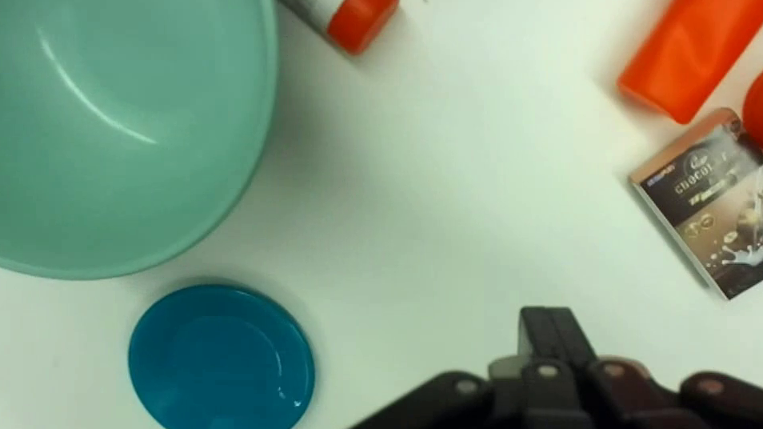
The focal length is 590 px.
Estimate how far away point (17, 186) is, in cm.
24.1
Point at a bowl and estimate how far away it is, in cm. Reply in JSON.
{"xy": [81, 135], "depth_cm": 27.4}
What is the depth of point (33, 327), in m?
0.323
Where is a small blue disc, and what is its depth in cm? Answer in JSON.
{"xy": [222, 367], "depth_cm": 32.4}
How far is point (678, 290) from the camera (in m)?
0.302
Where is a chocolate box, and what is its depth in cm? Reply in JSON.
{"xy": [728, 203], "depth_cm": 26.6}
